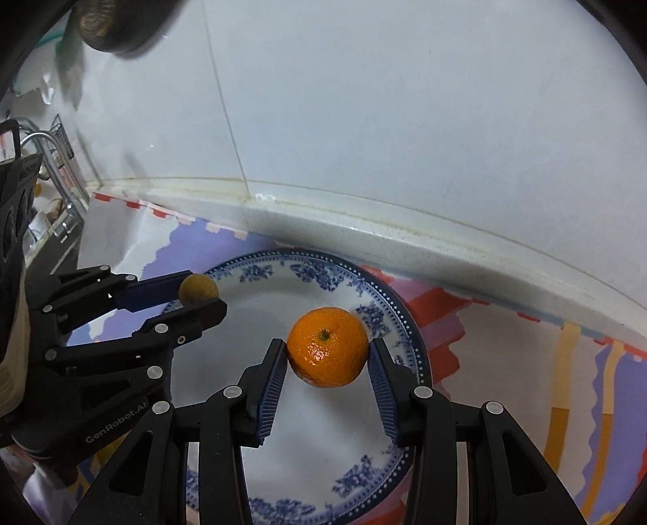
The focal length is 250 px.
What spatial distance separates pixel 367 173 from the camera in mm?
157

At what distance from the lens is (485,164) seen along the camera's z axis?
11.3 centimetres

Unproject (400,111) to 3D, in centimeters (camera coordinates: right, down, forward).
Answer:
(4.1, -9.4, 11.3)

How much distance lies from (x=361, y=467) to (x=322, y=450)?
0.087ft

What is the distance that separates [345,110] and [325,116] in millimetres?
15

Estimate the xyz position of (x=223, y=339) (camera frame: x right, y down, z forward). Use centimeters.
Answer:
(-8.0, 4.8, 17.6)

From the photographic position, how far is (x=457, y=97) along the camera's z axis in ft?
0.300

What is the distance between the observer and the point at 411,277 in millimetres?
187

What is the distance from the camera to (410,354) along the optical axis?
14.9 centimetres

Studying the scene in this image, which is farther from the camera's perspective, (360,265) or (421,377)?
(360,265)

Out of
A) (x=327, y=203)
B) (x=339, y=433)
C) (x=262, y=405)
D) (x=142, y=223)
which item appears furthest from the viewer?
(x=142, y=223)

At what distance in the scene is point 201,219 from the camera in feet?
0.852

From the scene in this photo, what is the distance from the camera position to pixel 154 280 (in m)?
0.131

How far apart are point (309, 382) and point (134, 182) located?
408 millimetres

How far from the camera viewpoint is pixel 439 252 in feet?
0.536

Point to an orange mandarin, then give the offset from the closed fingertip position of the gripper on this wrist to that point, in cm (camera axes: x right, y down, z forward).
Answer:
[327,347], offset (-0.1, -0.7, -2.6)

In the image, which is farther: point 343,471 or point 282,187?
point 282,187

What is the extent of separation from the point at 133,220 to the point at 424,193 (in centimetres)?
35.1

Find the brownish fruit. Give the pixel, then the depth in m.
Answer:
(198, 288), 0.140 m
